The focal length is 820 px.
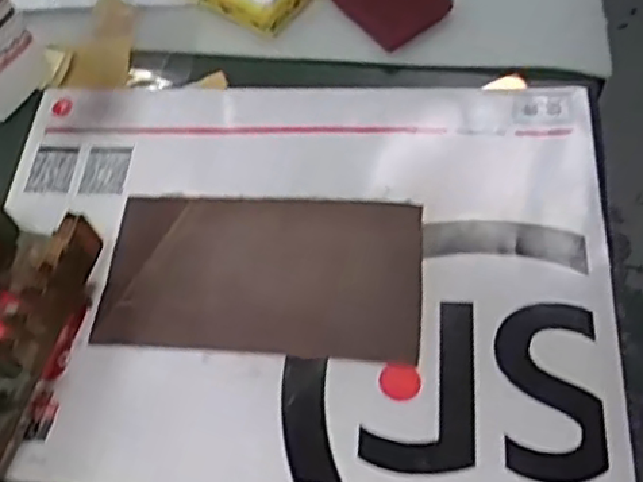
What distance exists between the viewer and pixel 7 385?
0.338 meters

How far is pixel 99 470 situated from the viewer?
37.6cm

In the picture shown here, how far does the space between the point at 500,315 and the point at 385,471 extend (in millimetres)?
94

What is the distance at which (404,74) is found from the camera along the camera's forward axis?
484 mm

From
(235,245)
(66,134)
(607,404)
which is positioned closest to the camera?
(607,404)

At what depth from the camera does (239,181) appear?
0.450 meters

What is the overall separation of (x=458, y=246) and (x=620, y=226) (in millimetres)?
924

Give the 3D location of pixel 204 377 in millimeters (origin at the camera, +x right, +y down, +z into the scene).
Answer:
(-57, 65, 393)

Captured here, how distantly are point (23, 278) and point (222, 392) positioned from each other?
0.405 feet

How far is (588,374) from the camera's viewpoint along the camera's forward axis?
0.376 m

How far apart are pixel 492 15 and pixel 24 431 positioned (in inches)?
14.24

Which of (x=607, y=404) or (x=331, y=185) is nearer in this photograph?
(x=607, y=404)

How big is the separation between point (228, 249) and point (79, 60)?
0.194 m

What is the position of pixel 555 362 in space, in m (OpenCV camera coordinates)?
(0.106, 0.055, 0.382)

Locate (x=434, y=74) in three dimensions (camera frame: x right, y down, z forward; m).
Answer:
(0.066, -0.098, 0.483)

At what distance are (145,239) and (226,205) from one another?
0.159ft

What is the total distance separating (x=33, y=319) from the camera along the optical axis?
1.220ft

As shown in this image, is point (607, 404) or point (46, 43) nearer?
point (607, 404)

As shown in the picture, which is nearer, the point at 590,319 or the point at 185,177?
the point at 590,319

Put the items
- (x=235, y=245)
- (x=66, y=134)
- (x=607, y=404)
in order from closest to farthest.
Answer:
(x=607, y=404) → (x=235, y=245) → (x=66, y=134)

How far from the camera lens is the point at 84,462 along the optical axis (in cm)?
37.9

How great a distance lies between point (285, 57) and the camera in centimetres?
50.4

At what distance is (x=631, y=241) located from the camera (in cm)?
125.1
